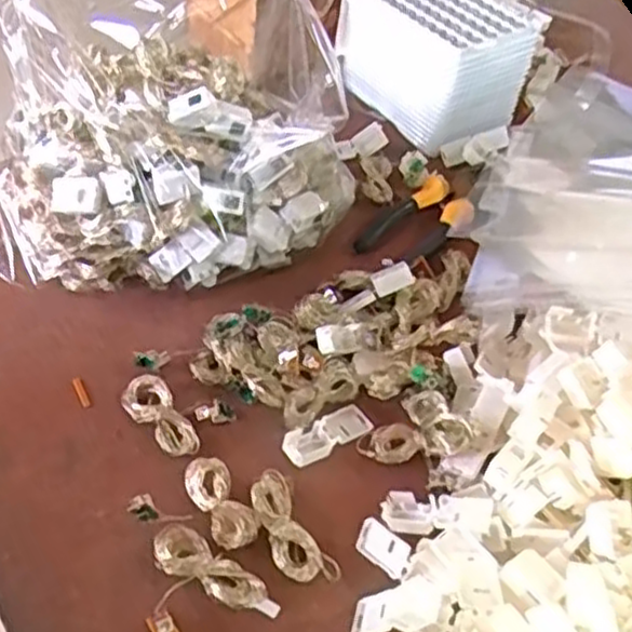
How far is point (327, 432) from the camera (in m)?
0.446
